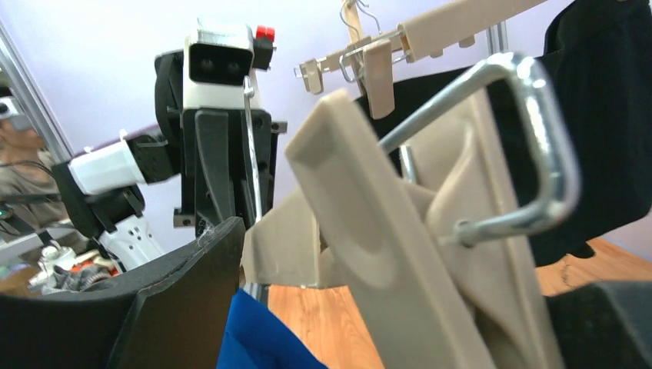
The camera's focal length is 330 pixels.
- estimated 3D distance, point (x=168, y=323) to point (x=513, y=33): 89.4 cm.
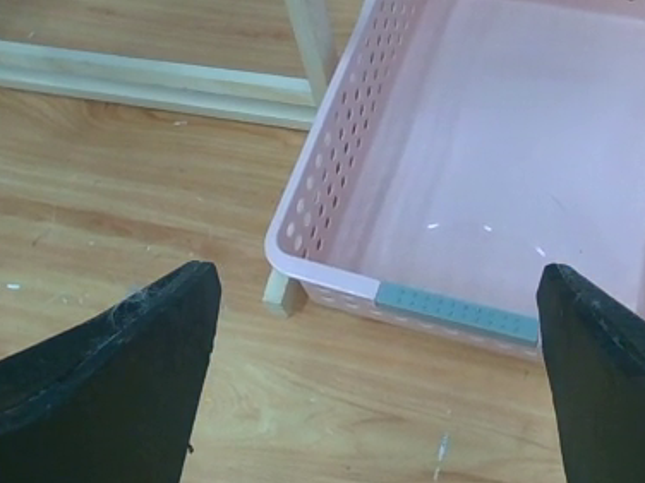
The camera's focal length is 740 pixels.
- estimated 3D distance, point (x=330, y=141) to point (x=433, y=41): 15.2 cm.
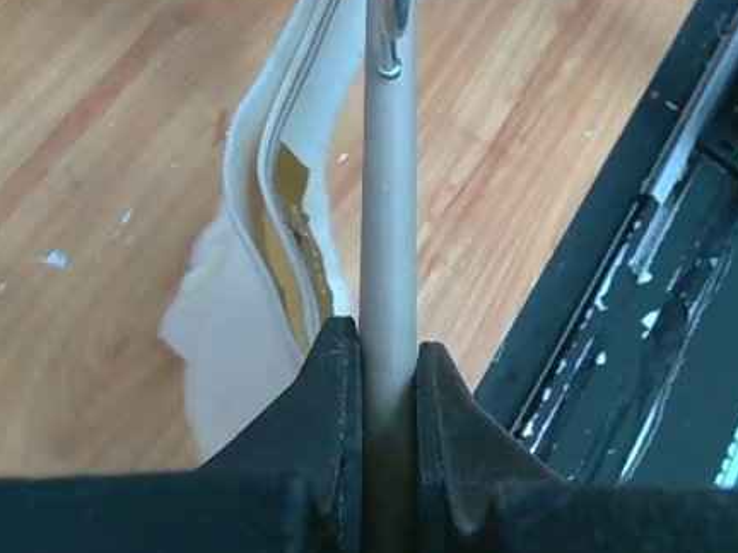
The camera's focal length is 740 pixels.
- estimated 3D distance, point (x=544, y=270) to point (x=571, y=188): 5.7 cm.
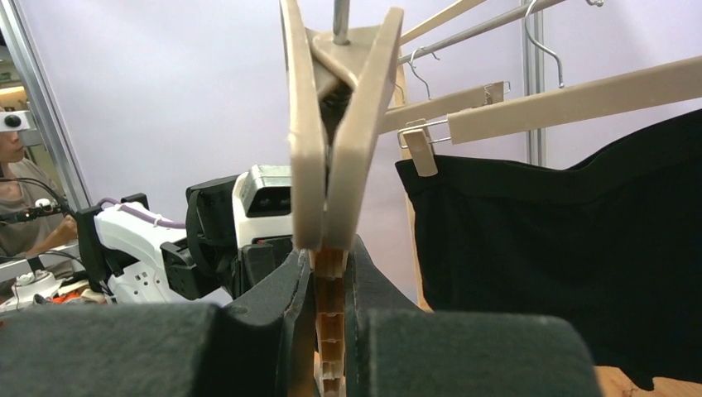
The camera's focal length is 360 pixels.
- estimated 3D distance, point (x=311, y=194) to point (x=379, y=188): 77.1 cm.
